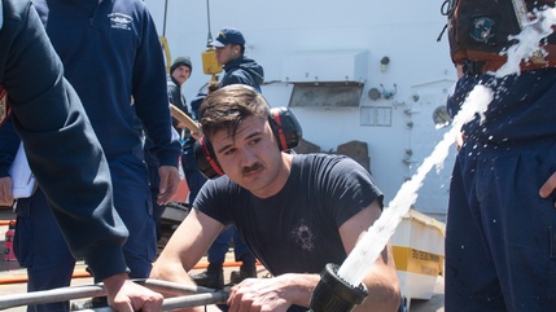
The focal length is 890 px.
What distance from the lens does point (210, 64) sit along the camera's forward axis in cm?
1247

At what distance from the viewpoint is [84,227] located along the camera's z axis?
7.35 ft

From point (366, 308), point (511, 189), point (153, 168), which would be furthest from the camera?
point (153, 168)

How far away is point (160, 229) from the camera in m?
7.67

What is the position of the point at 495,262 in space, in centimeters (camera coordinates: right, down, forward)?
(55, 27, 226)

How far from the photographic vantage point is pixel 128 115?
149 inches

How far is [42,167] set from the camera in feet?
7.46

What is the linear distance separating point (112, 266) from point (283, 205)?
857mm

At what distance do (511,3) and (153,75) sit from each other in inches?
78.8

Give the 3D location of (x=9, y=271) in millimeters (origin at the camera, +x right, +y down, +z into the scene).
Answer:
(-2155, 926, 7118)

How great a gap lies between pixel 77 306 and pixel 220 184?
1.12 metres

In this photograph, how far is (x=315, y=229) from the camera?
2887 millimetres

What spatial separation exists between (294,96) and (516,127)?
44.3 ft

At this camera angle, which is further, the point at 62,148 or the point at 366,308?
the point at 366,308

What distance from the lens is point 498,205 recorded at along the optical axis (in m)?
2.22

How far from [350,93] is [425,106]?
4.29 feet

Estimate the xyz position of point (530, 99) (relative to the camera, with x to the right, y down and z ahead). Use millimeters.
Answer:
(632, -143, 2238)

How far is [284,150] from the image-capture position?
122 inches

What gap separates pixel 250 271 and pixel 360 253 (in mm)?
3718

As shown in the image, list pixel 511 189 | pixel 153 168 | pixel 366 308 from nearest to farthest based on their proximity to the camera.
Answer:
1. pixel 511 189
2. pixel 366 308
3. pixel 153 168

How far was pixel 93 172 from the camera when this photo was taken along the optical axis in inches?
89.0

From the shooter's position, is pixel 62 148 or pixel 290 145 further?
pixel 290 145

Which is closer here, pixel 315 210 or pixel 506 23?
pixel 506 23
